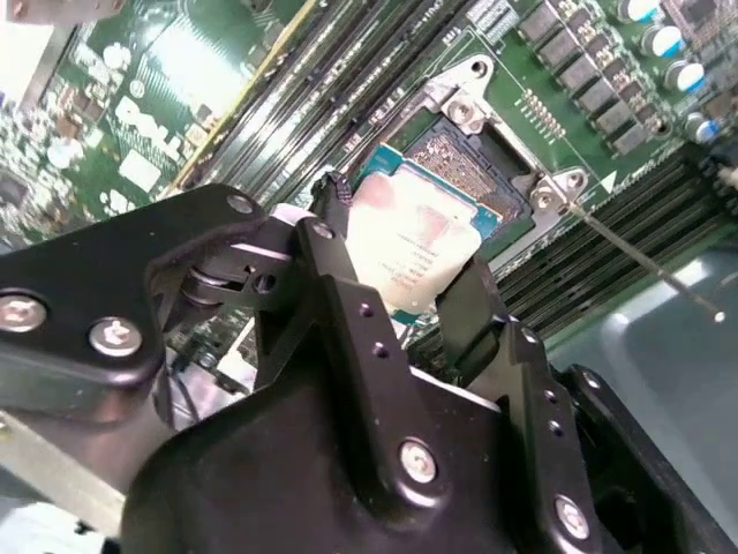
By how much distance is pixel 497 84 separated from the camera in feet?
0.510

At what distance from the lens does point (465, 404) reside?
91 millimetres

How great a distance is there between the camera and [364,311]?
0.089 m

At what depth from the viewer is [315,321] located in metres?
0.090

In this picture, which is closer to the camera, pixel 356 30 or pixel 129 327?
pixel 129 327

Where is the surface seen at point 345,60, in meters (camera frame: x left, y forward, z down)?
(0.007, 0.152, -0.071)

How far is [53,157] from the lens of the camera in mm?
178

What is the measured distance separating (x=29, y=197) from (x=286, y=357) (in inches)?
6.37

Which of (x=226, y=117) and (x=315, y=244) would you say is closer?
(x=315, y=244)

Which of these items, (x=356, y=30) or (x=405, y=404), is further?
(x=356, y=30)

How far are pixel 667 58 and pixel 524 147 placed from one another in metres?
0.051

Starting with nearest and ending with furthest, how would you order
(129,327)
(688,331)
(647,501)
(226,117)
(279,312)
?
(129,327) → (647,501) → (279,312) → (226,117) → (688,331)

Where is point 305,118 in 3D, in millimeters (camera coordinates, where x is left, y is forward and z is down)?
(22, 162, -55)

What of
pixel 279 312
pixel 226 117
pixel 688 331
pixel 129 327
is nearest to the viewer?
pixel 129 327

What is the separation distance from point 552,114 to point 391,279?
0.267 ft

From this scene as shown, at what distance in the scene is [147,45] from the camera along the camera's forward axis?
0.155 meters

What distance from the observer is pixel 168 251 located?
83 mm

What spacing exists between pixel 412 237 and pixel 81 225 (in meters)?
0.144

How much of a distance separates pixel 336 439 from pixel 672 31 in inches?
6.05

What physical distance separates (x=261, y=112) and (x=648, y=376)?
6.87 inches

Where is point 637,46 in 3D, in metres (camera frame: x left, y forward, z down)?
(-0.087, 0.146, -0.073)

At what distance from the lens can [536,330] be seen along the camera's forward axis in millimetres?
207

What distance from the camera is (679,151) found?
0.162m
